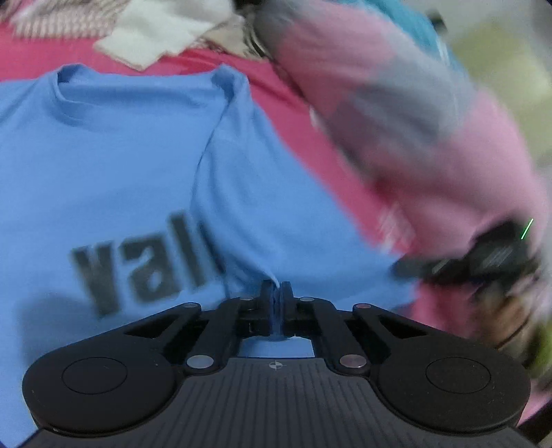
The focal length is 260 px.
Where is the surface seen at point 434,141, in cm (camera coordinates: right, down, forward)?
(23.4, -12.8, 31.6)

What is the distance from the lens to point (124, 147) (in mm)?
177

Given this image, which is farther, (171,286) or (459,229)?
(459,229)

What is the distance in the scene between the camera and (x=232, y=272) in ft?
0.62

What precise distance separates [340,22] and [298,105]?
0.16m

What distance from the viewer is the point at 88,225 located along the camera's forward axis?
0.14 meters

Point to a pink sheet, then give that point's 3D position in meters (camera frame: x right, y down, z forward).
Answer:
[311, 114], at (0.057, -0.189, 0.398)

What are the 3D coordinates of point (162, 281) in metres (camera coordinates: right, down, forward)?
(-0.077, 0.036, 0.161)

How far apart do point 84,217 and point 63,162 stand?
49mm

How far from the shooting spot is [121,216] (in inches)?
6.26

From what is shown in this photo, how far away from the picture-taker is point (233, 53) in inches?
13.49

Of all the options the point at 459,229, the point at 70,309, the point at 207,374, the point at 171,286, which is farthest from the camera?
the point at 459,229

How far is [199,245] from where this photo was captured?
0.19 metres

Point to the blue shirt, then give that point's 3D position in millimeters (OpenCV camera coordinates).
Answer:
[131, 165], at (-113, -49, 176)

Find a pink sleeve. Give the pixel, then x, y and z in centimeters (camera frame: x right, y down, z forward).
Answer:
(431, 114), at (22.5, -16.5, 30.0)

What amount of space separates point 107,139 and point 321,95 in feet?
1.07

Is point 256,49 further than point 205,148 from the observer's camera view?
Yes

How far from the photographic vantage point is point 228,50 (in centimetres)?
33.5

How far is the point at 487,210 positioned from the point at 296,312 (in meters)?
0.44

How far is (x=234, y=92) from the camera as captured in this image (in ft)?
0.85
